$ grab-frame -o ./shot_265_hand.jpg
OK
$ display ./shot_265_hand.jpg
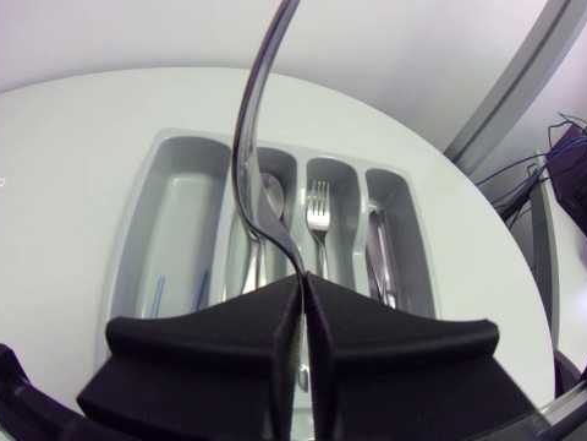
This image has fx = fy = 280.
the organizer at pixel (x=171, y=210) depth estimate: 27 centimetres
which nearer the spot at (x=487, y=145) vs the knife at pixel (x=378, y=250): the knife at pixel (x=378, y=250)
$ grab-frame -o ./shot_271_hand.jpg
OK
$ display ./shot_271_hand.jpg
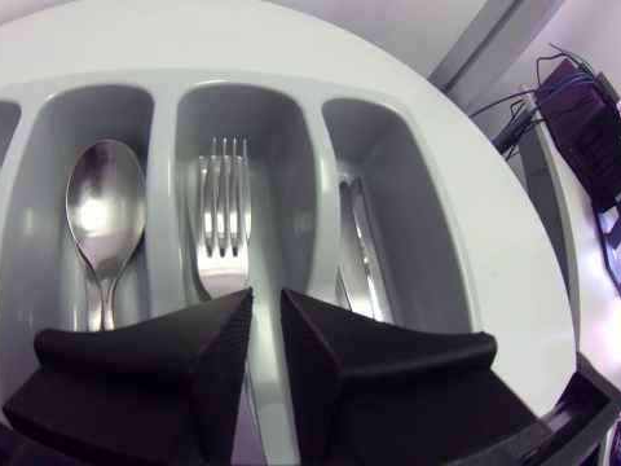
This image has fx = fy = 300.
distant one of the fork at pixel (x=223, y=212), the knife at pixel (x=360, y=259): the knife
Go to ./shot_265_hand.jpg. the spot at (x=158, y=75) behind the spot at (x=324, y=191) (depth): 9 centimetres
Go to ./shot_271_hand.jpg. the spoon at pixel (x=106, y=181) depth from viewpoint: 11 centimetres
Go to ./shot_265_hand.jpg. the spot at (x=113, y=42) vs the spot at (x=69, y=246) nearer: the spot at (x=69, y=246)
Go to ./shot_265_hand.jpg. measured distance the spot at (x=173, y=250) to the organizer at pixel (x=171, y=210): 5 centimetres
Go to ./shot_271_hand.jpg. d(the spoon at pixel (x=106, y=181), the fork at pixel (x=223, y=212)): 6 centimetres
